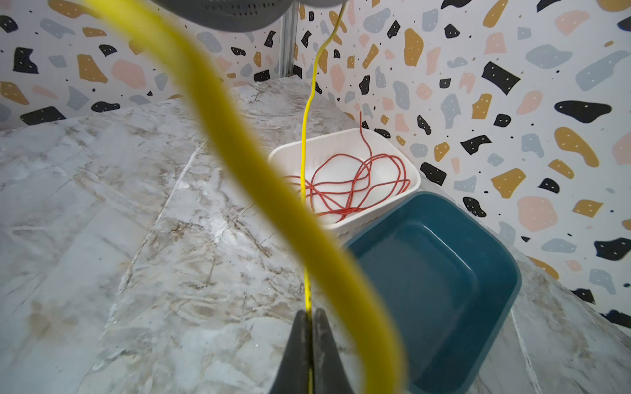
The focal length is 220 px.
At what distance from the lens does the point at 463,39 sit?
36.9cm

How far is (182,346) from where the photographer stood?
237 millimetres

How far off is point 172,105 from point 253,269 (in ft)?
1.356

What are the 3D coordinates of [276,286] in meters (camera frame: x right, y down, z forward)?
(-0.044, 0.113, 0.290)

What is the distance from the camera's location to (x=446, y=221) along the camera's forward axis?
1.171 feet

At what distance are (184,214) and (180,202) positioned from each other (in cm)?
2.4

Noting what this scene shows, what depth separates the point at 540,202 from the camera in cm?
37.1

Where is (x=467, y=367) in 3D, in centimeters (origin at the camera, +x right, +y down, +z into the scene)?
(15.3, 15.7, 21.5)

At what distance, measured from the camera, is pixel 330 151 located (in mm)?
431

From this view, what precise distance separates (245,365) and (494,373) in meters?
0.296

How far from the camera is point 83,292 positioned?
25.2 cm

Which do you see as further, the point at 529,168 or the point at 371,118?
the point at 371,118

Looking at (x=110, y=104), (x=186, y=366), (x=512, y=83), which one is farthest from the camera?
(x=110, y=104)

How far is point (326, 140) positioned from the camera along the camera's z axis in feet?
1.333

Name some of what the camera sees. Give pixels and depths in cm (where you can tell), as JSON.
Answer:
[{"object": "thin red cable", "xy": [347, 209]}, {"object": "white tub", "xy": [324, 146], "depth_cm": 41.5}]

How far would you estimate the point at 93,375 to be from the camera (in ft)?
0.697

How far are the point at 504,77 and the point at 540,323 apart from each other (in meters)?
0.348

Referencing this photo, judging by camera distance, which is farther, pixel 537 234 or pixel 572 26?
pixel 537 234
